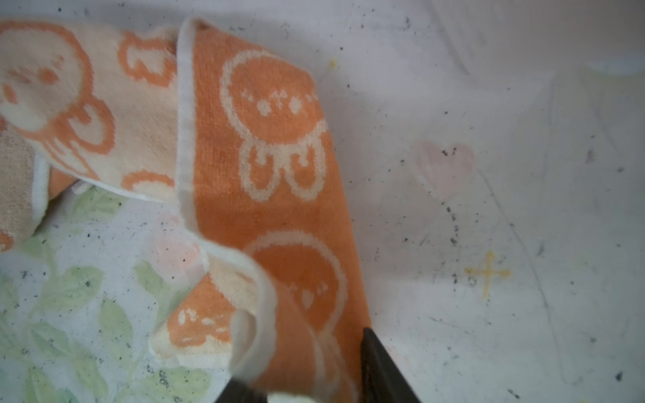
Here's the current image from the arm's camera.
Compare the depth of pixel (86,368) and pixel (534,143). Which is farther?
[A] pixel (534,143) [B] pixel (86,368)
[B]
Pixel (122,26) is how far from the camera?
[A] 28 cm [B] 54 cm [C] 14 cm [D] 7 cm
[C]
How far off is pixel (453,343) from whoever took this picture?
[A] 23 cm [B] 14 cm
[B]
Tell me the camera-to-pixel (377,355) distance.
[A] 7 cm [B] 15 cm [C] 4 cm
[A]
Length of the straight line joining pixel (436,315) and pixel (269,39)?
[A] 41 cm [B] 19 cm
[B]
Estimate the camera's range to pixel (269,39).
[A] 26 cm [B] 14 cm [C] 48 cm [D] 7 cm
[B]
